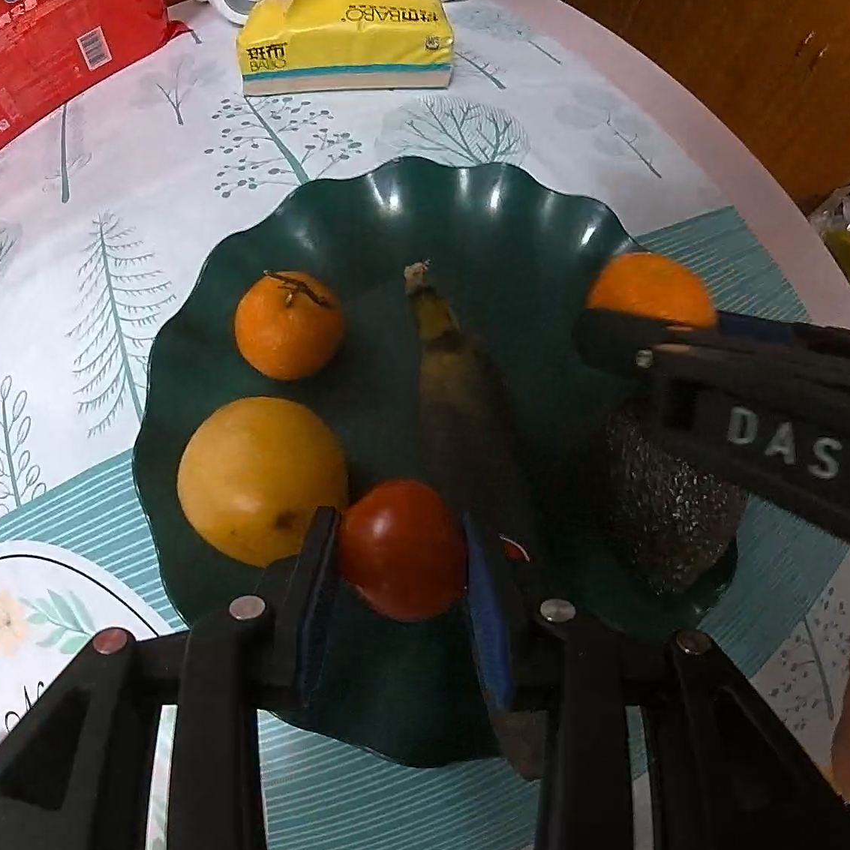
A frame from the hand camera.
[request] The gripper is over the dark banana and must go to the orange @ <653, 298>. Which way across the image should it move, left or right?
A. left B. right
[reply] B. right
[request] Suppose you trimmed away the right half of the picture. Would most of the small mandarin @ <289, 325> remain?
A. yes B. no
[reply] A. yes
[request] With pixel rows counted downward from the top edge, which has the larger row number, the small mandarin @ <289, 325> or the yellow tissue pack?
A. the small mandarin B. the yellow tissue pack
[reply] A. the small mandarin
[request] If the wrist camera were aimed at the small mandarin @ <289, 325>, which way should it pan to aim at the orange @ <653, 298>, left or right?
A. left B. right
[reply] B. right
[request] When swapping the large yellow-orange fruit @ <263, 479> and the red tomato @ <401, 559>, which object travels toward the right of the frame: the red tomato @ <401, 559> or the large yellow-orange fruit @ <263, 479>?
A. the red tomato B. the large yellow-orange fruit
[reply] B. the large yellow-orange fruit
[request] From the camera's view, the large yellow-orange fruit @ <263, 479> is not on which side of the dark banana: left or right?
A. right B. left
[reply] A. right
